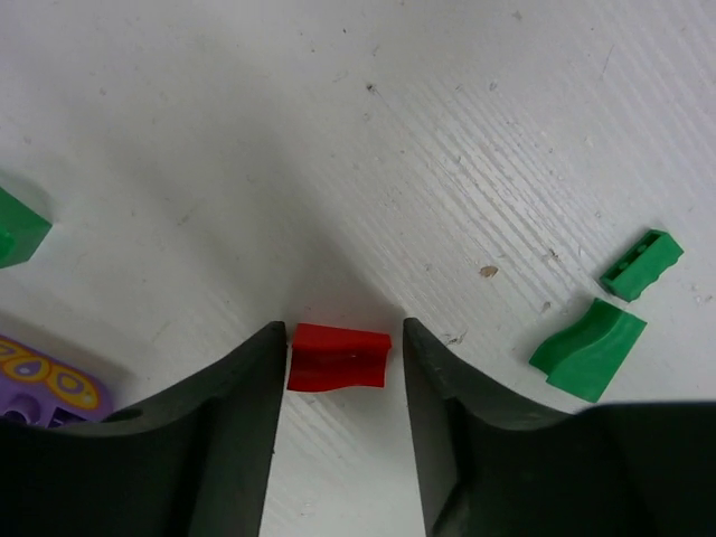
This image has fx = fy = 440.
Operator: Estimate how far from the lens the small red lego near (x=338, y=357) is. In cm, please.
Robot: 14.6 cm
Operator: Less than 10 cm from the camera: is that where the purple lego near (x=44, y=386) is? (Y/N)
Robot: N
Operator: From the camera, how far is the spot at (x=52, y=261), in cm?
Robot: 14.4 cm
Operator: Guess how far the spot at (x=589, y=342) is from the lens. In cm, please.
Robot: 14.1 cm
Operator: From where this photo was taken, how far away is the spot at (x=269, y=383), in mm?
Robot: 119 mm
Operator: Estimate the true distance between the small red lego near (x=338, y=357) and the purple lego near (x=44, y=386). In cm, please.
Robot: 9.4 cm
